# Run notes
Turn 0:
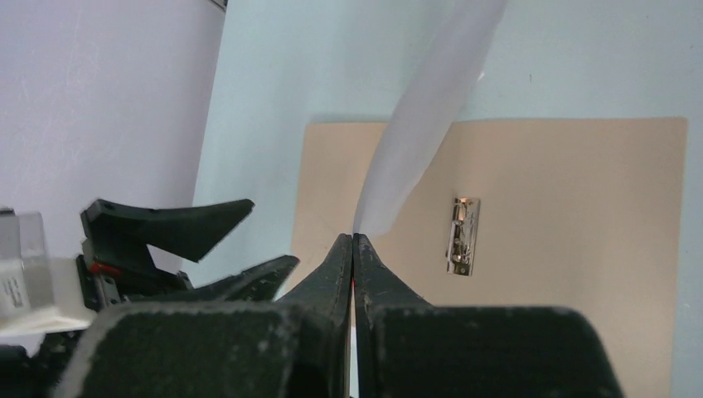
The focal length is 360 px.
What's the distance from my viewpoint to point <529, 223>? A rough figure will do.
Point <529, 223> sits about 17 inches away.
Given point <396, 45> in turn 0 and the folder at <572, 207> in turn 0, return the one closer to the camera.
The folder at <572, 207> in turn 0 is nearer.
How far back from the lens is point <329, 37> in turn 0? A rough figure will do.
It's roughly 25 inches from the lens.
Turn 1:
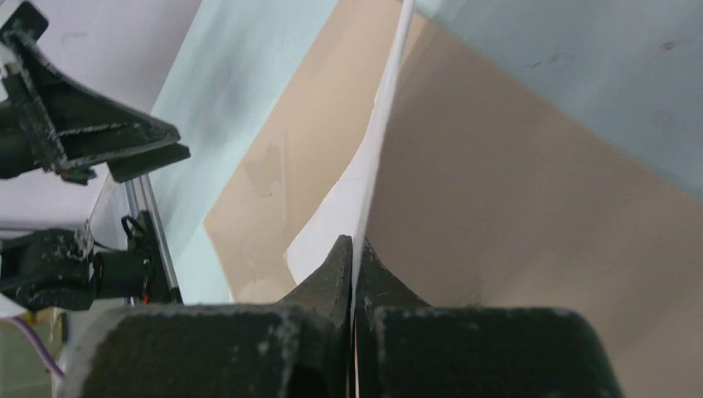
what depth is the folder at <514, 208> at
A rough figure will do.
Estimated at 8 inches.
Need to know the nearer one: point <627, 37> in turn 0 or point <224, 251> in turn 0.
Point <627, 37> in turn 0, by the look of it.
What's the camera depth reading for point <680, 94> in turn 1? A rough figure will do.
The depth is 6 inches.
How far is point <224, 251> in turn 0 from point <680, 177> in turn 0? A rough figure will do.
Estimated: 27 inches.
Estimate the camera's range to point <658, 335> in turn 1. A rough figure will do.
It's about 6 inches away.
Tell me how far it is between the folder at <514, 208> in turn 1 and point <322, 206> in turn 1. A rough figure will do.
Looks like 6 inches.
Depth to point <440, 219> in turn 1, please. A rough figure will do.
Roughly 9 inches.
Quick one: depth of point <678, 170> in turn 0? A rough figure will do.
Estimated at 14 inches.
